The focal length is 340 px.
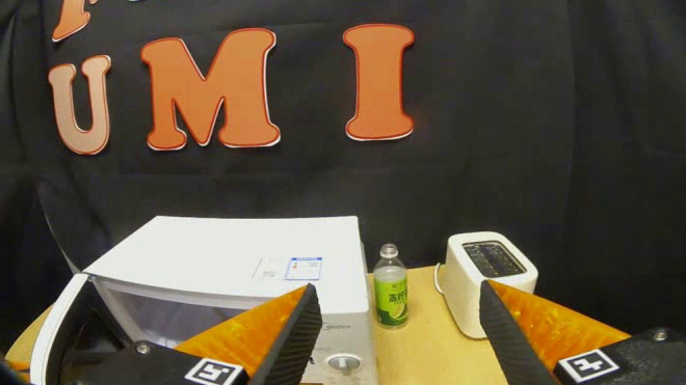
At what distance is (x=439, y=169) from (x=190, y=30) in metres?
0.738

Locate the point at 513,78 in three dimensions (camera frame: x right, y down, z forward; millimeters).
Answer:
(442, -328, 728)

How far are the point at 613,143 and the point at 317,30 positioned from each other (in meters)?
0.831

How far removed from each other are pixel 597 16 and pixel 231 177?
1115 millimetres

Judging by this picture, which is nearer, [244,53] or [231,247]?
[231,247]

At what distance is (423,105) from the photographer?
2.465 feet

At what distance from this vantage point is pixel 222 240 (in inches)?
21.01

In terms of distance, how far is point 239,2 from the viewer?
633mm

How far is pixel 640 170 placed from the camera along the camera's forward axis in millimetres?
576

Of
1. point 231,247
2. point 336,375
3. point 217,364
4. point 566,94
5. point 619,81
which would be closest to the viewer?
point 217,364

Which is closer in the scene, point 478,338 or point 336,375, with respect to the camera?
point 336,375

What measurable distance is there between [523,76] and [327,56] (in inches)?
20.24

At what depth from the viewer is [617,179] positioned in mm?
653

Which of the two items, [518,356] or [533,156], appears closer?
[518,356]

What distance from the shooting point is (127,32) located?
641 mm

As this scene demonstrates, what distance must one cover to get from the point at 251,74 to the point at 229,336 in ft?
2.319

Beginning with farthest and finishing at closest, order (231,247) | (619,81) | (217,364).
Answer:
(619,81) > (231,247) > (217,364)

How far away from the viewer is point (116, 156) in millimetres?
759

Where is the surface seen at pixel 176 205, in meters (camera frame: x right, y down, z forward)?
(-0.448, 0.057, 0.813)

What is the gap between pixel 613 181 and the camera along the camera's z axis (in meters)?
0.668

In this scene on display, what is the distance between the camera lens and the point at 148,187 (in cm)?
79.5

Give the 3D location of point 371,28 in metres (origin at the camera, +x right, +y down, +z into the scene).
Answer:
(0.057, -0.427, 0.675)

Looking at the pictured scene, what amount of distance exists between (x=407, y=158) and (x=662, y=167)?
65.3 cm
